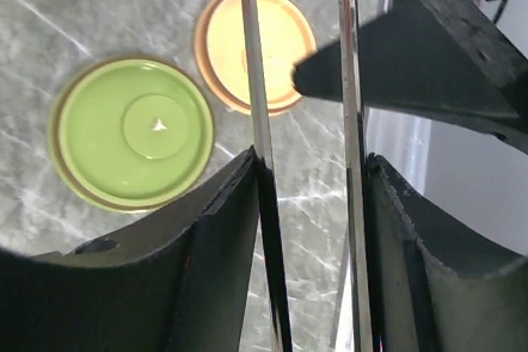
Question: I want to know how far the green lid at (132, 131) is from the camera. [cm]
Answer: 33.2 centimeters

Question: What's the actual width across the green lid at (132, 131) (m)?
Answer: 0.110 meters

